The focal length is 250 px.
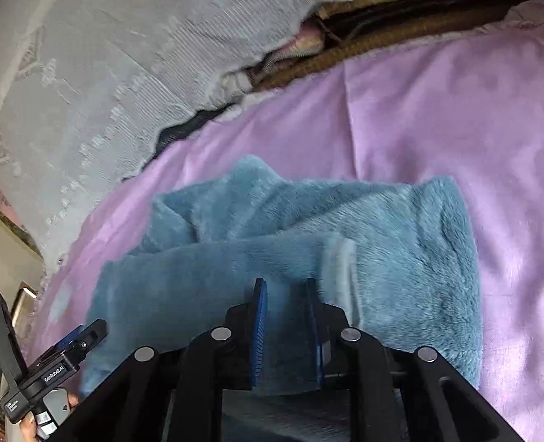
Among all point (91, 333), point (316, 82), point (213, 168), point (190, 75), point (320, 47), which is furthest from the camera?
point (190, 75)

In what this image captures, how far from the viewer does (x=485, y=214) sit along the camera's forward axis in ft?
0.354

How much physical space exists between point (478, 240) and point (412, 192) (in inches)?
1.98

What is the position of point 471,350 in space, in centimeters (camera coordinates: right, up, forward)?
(7.9, -5.3, 6.8)

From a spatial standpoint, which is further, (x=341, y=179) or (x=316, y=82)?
(x=316, y=82)

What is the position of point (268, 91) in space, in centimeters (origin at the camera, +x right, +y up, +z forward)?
(-0.8, 21.4, 37.8)

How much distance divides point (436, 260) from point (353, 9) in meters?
0.439

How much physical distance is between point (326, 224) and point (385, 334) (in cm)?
6.5

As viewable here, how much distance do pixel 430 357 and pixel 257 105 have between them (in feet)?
1.137

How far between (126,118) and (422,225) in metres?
0.656

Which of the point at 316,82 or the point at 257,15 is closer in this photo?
the point at 316,82

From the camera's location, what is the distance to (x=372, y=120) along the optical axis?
0.197 m

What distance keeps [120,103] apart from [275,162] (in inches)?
19.80

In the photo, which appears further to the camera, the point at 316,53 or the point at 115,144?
the point at 115,144

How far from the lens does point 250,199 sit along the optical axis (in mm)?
206

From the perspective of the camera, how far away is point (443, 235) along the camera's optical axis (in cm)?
10.4

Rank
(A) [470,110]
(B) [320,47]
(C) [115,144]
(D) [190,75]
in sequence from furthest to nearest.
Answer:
(C) [115,144] > (D) [190,75] > (B) [320,47] > (A) [470,110]

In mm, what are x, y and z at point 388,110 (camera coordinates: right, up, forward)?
(102, 98, 191)

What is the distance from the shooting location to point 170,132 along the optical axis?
0.557m

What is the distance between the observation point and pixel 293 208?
0.564ft

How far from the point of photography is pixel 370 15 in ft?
0.994

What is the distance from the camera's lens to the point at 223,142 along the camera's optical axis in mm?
325

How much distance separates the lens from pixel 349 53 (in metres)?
0.350
